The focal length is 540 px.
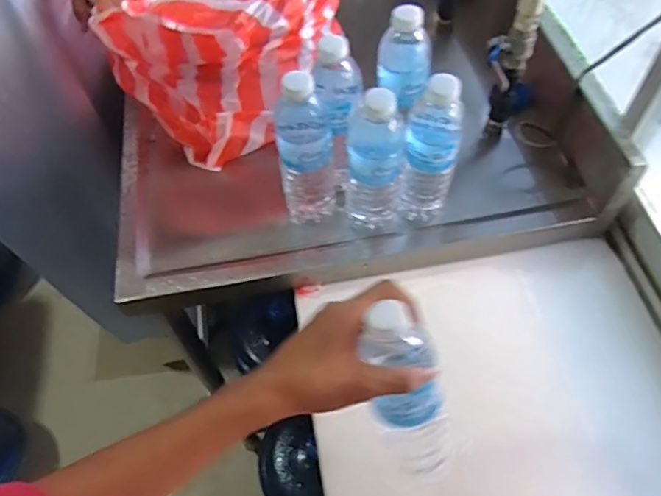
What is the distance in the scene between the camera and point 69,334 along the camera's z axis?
4.983ft

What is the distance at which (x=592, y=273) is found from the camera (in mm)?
667

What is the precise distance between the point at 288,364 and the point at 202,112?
0.44 metres

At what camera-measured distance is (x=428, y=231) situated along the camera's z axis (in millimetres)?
688

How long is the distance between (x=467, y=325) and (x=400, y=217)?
157 mm

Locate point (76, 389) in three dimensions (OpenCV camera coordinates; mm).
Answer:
(-690, 385, 1468)

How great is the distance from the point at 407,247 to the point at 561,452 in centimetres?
28.4

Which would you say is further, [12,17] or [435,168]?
[12,17]

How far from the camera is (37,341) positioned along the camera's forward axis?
1.54m

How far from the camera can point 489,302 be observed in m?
0.67

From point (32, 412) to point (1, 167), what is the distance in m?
0.89

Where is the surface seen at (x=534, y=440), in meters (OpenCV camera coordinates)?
(0.217, 0.205, 0.576)

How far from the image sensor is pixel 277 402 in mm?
384

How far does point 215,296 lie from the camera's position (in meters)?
0.66

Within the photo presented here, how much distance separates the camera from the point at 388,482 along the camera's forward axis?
20.76 inches

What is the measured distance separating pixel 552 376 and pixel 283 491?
1.942 ft

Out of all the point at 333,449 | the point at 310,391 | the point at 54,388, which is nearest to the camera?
the point at 310,391

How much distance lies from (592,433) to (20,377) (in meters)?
1.46

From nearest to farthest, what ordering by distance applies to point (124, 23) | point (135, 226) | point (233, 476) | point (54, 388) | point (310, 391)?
1. point (310, 391)
2. point (124, 23)
3. point (135, 226)
4. point (233, 476)
5. point (54, 388)

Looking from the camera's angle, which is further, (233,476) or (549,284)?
(233,476)

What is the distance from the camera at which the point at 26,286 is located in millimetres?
1610

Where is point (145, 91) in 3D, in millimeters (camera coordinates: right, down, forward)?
(-253, -214, 737)

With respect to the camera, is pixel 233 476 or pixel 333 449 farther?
pixel 233 476
